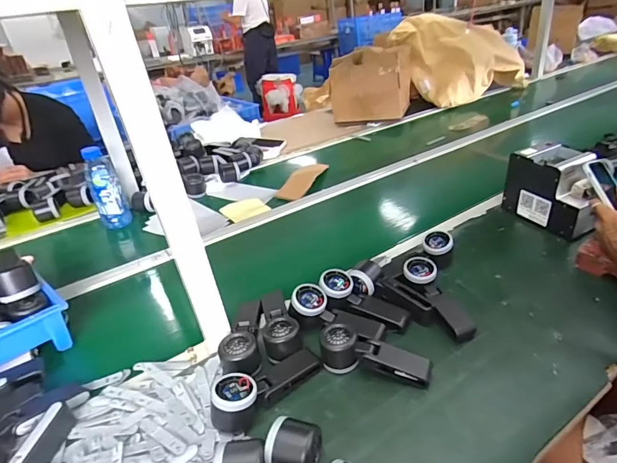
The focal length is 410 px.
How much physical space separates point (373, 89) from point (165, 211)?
3.990ft

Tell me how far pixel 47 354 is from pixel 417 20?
1.792 meters

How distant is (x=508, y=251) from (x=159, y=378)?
2.229 ft

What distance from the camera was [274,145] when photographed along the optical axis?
1.514 metres

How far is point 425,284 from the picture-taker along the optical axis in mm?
703

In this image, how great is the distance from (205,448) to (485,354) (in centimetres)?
41.6

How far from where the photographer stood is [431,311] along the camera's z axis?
655 millimetres

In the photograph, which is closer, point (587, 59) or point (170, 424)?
point (170, 424)

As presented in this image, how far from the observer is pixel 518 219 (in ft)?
3.021

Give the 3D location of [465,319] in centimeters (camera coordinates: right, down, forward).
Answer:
(25.1, 13.9, 63.8)

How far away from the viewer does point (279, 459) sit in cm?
47.9

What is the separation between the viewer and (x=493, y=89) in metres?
1.928

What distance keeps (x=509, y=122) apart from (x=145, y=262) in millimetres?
1243

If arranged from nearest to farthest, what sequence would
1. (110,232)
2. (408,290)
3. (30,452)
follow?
(30,452) < (408,290) < (110,232)

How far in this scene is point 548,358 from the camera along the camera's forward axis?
58.4 centimetres

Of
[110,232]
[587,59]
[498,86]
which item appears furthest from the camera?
[587,59]

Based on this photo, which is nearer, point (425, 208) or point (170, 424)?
point (170, 424)

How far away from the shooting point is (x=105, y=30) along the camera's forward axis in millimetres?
441

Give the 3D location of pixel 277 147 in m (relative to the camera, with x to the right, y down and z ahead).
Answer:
(-0.107, -0.304, 1.503)

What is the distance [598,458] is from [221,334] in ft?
2.184

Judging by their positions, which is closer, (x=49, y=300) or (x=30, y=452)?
(x=30, y=452)

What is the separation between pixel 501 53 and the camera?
169.3cm

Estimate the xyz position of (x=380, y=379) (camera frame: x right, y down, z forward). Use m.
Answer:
(0.107, 0.215, 0.594)
